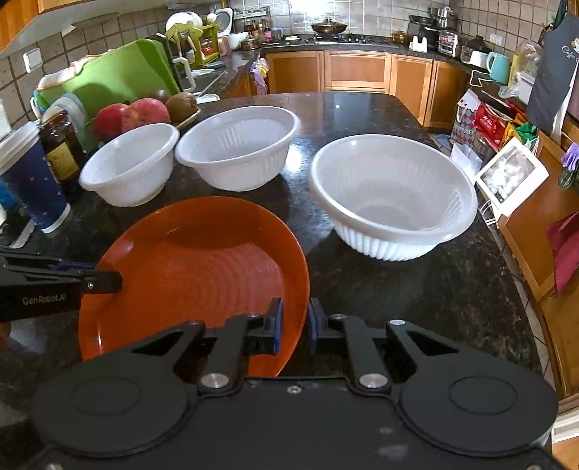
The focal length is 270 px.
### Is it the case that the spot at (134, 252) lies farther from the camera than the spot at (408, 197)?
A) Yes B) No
B)

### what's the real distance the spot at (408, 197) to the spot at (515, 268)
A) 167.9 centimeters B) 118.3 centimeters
A)

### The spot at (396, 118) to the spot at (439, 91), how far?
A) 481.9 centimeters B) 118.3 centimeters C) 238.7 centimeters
C)

